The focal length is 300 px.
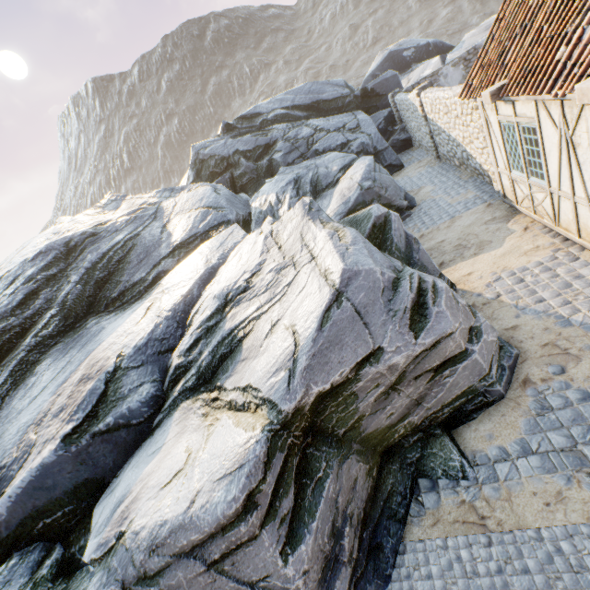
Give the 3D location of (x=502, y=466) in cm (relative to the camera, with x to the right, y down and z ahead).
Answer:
(272, 225, 386)

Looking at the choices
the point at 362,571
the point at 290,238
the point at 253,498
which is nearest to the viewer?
the point at 253,498

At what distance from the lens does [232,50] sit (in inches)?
3108

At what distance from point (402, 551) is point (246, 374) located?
2.99 m

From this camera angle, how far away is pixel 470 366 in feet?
13.1

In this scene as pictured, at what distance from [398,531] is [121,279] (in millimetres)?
10784

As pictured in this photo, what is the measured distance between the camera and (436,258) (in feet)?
26.7

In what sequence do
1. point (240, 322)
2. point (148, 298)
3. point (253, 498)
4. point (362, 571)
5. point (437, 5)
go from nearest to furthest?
point (253, 498)
point (362, 571)
point (240, 322)
point (148, 298)
point (437, 5)

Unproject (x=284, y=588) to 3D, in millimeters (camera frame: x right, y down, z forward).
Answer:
(-107, 2965, 2979)

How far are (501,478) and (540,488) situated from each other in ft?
1.26

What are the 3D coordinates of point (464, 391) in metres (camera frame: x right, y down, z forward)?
(2.45, 1.39, 4.27)

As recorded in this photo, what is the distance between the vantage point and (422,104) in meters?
12.8

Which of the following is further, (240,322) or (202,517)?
(240,322)

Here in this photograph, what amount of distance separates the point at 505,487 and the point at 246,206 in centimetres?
1277

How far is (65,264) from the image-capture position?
11.1 metres

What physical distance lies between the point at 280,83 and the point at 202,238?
6854 centimetres

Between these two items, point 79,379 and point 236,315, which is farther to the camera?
point 79,379

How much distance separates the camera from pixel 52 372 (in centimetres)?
779

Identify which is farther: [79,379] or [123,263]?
[123,263]

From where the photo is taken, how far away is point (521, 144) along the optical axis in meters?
6.38

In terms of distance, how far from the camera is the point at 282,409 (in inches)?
130

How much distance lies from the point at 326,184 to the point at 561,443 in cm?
1098

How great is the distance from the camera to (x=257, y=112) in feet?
64.8
